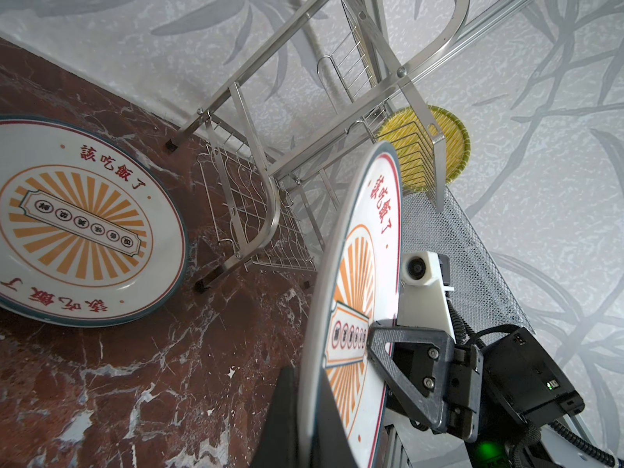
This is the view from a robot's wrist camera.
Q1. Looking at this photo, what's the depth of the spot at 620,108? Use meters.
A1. Around 0.555 meters

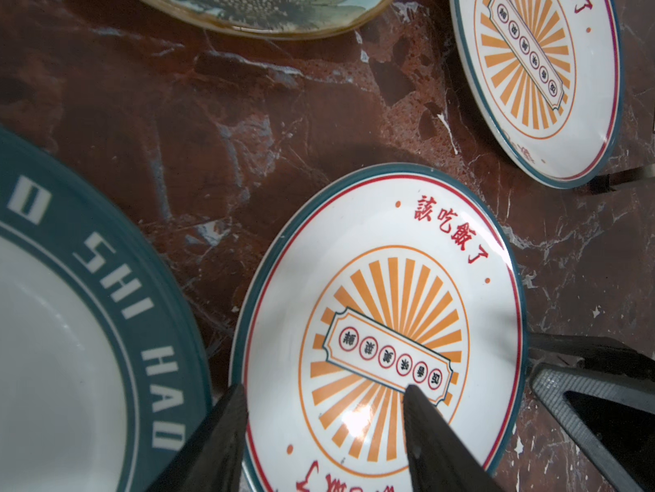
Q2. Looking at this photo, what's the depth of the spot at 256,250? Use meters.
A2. Around 0.126 meters

